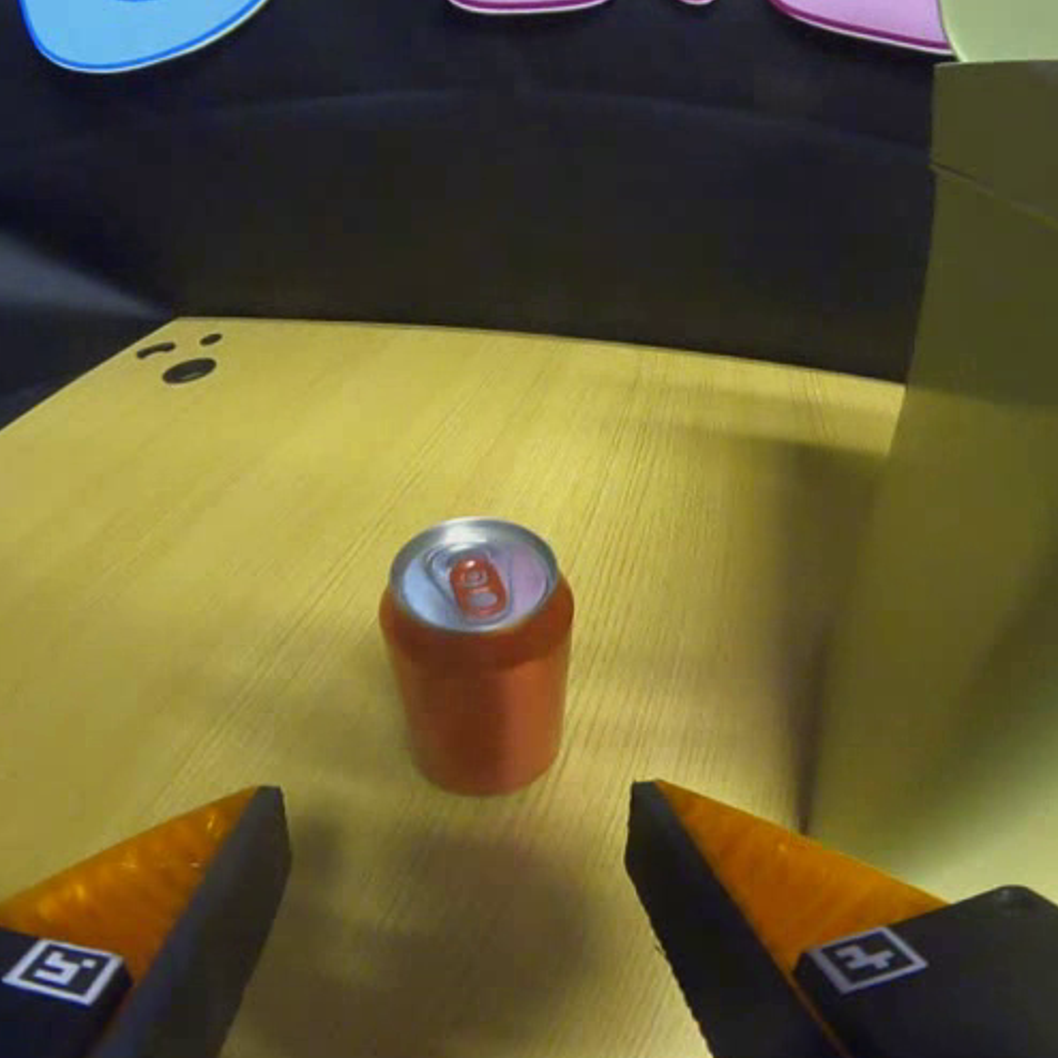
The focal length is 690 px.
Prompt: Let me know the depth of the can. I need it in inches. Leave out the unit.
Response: 8.1

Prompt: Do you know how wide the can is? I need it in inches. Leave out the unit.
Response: 2.2

